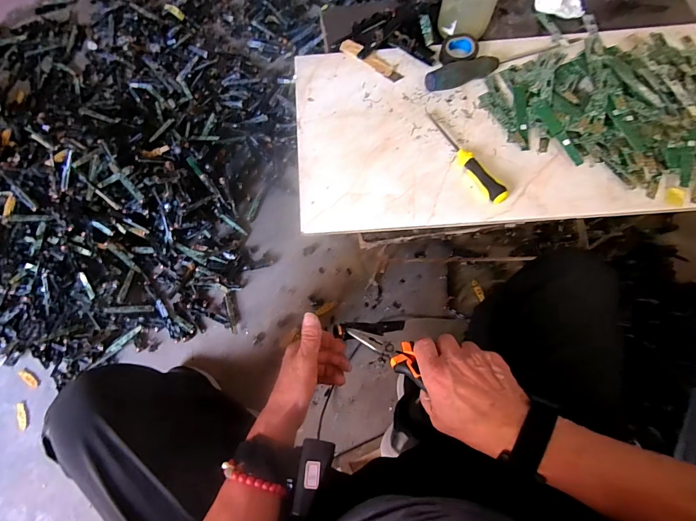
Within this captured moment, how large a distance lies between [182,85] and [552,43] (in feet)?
2.942

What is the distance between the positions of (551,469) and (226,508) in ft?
0.905

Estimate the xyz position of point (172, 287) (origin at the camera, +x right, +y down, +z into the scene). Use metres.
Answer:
(-0.430, 0.066, 0.849)

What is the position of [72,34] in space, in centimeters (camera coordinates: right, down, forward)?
(-82.9, -67.8, 105.8)

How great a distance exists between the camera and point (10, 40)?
1.008 m

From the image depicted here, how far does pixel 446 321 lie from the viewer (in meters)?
0.847

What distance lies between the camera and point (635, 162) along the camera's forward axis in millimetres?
475

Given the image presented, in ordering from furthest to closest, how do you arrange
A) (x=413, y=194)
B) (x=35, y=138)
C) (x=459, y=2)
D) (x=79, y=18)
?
1. (x=79, y=18)
2. (x=35, y=138)
3. (x=459, y=2)
4. (x=413, y=194)

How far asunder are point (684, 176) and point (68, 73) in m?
1.393

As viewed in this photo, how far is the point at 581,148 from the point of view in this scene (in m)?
0.500

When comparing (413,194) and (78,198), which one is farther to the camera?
(78,198)

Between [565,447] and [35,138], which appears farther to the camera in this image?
[35,138]

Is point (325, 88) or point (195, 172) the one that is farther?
point (195, 172)

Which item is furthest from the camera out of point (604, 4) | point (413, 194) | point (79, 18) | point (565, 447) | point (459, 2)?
point (79, 18)

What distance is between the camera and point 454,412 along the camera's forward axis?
338 mm

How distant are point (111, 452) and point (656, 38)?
0.847 metres

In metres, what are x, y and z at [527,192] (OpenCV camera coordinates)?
(0.223, -0.084, 0.481)

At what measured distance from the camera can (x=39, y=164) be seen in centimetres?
73.8

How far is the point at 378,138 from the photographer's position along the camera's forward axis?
501 millimetres

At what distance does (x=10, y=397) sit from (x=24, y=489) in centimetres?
20.0

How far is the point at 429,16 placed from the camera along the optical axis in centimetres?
56.2

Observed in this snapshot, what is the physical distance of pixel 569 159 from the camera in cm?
49.2

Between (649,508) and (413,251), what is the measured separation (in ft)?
2.237
